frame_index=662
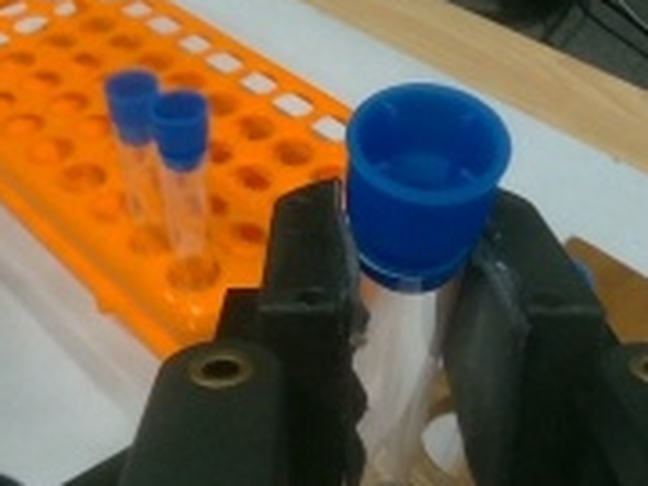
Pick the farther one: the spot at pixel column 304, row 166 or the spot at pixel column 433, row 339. The spot at pixel column 304, row 166.
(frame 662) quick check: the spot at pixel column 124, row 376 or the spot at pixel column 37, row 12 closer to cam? The spot at pixel column 124, row 376.
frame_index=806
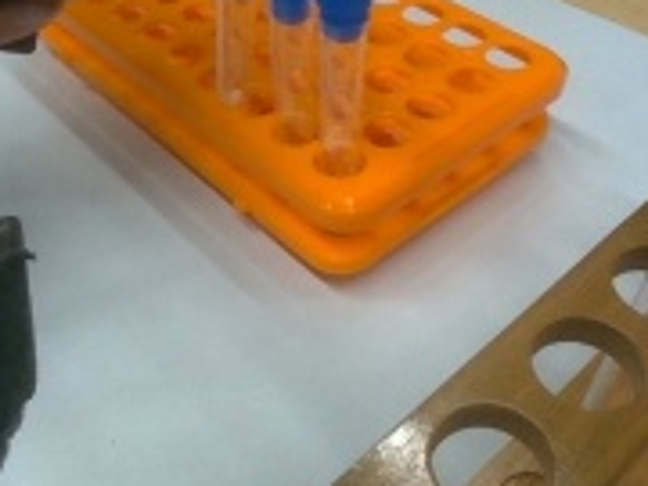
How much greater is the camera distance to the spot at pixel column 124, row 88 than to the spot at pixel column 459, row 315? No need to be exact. 6 cm.
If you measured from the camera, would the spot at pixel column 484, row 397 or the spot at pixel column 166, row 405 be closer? The spot at pixel column 484, row 397.
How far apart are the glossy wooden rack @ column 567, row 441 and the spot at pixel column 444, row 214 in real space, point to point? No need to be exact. 17 cm.
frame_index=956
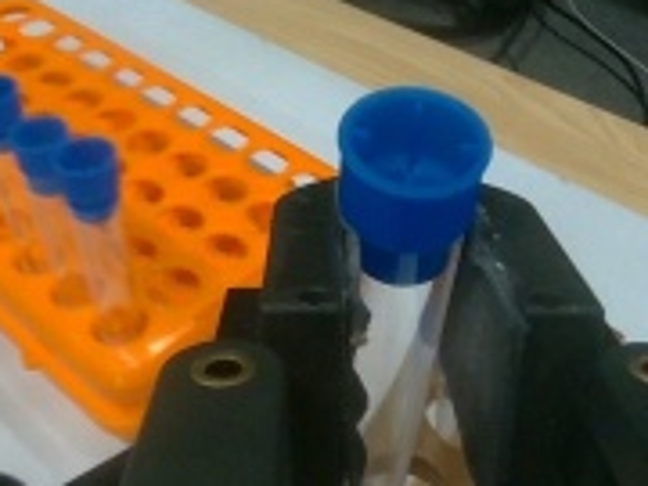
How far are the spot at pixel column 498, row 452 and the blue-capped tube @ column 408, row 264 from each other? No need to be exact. 2 cm.
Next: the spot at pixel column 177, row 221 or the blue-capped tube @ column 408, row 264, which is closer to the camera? The blue-capped tube @ column 408, row 264.
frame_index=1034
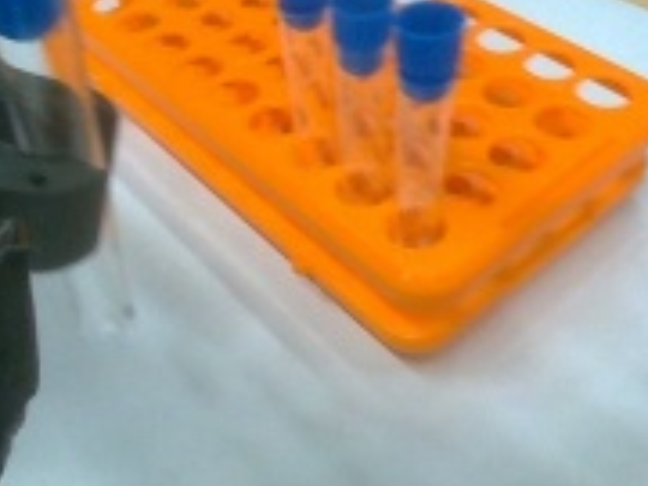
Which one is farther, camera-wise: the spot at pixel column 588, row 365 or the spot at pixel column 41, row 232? The spot at pixel column 588, row 365.
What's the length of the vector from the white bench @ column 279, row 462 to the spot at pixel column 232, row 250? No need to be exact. 9 cm.
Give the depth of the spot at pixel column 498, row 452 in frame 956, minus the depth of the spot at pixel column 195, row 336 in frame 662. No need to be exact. -17 cm.
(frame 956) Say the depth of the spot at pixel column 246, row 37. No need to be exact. 47 cm.
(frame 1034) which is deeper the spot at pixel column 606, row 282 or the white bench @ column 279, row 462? The spot at pixel column 606, row 282.
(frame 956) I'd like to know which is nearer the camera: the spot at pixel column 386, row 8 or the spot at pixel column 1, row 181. The spot at pixel column 1, row 181.
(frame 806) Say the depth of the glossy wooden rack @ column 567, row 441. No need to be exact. 15 cm.
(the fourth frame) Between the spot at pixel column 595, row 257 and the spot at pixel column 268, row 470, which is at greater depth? The spot at pixel column 595, row 257.
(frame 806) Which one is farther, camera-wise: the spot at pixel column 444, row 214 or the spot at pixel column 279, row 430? The spot at pixel column 444, row 214.
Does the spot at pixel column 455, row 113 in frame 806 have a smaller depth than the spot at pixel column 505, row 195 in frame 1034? No.
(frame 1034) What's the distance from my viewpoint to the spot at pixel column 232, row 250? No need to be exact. 29 cm.
